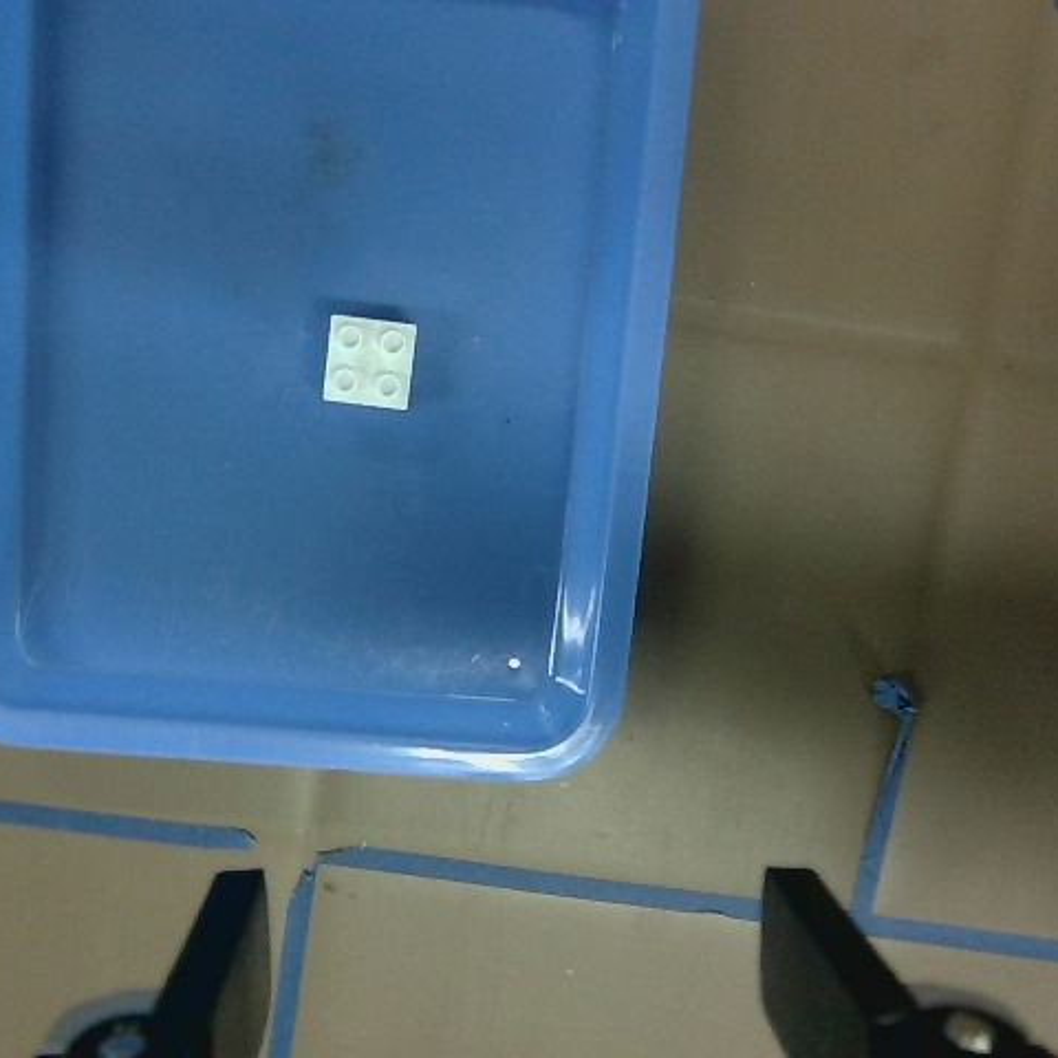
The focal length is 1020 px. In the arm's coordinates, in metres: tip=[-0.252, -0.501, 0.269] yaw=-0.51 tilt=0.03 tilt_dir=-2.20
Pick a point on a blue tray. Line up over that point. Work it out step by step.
Blue tray: at (203, 560)
Where the gripper would land: (474, 577)
Error right in the image ≈ -0.115 m
Error up in the image ≈ 0.009 m
Image right, in the arm's axes = (cos(yaw), sin(yaw)) = (cos(-0.51), sin(-0.51)) = (0.873, -0.488)
Image up, in the arm's axes = (-sin(yaw), cos(yaw)) = (0.488, 0.873)
Move = error right × image right + error up × image up = -0.115 × (0.873, -0.488) + 0.009 × (0.488, 0.873) = (-0.096, 0.064) m
Target = tip + move = (-0.252, -0.501) + (-0.096, 0.064) = (-0.348, -0.437) m
Length of the move = √((-0.096)² + 0.064²) = 0.115 m
Lined up already (within 0.02 m)? 0.115 ≥ 0.02, so no
